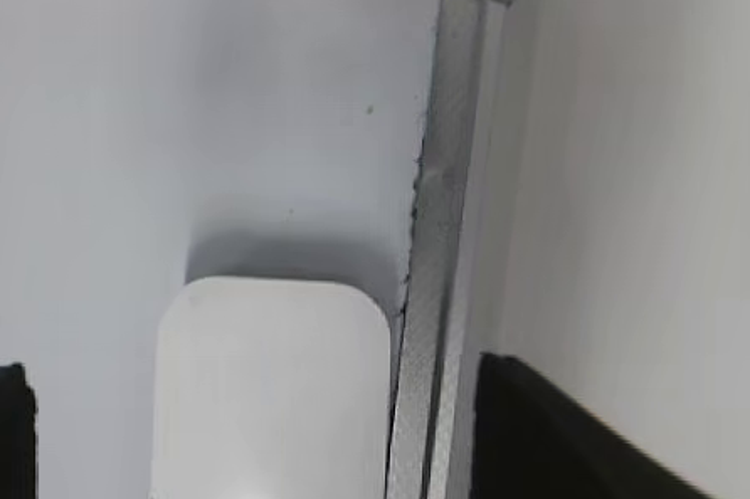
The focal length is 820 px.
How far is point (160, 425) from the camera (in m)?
0.247
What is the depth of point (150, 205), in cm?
24.2
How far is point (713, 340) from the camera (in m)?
0.236
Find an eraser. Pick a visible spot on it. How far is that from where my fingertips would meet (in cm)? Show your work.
Where the fingertips would meet: pixel (249, 416), depth ≈ 12.1 cm
Eraser: pixel (261, 483), depth ≈ 24.6 cm
Forward = object depth - fingertip depth = 24.6 - 12.1 = 12.5 cm
Right of the fingertips ≈ 0.2 cm
Down from the fingertips ≈ 4.6 cm
Total distance = √(forward² + right² + down²) = √(12.5² + 0.2² + 4.6²) = 13.3 cm
